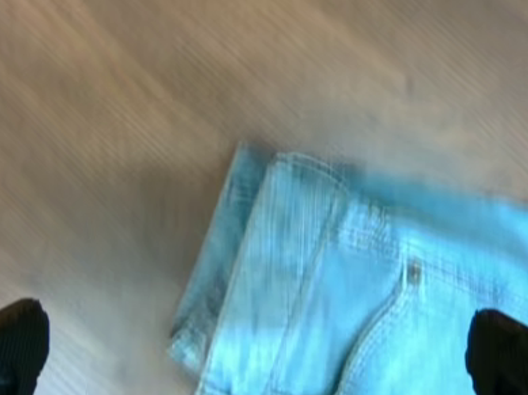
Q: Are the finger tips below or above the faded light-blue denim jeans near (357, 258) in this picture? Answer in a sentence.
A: The finger tips appear below the faded light-blue denim jeans near (357, 258) in the picture.
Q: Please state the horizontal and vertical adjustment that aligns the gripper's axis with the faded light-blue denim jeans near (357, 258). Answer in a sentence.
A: The in-plane displacement from the gripper axis to the faded light-blue denim jeans near (357, 258) amounts to 6.8 cm right and 11.9 cm down.
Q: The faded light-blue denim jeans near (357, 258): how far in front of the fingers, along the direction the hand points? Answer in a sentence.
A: Projected onto the approach axis, the distance from the fingertips to the faded light-blue denim jeans comes to 17.9 cm.
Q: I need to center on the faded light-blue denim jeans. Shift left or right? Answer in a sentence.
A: To bring the tool in line with the faded light-blue denim jeans, nudge it right.
